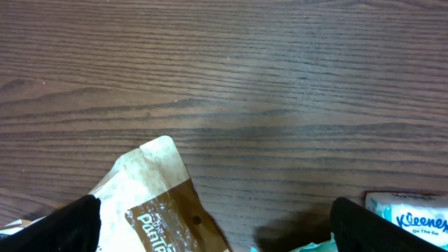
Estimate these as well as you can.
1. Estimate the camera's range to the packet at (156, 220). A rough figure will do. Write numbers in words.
seven inches
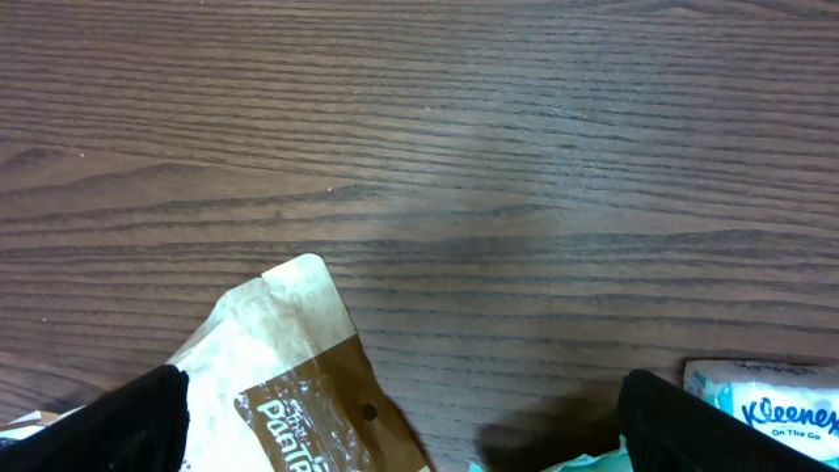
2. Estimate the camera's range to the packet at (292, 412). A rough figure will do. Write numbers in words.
seven inches
